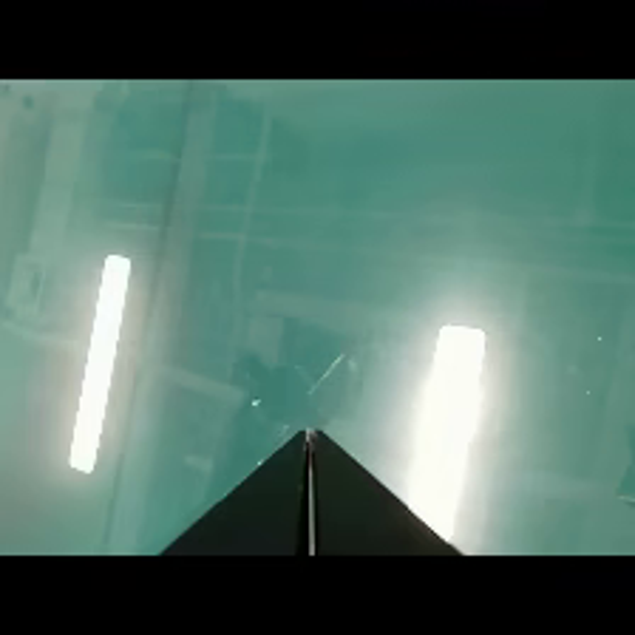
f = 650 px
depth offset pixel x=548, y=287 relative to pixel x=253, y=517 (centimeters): 24
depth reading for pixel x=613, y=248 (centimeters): 34
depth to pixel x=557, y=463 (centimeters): 35
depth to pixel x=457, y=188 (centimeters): 39
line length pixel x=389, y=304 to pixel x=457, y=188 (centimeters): 8
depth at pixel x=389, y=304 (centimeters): 40
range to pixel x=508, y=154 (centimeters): 37
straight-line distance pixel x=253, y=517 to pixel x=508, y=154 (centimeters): 32
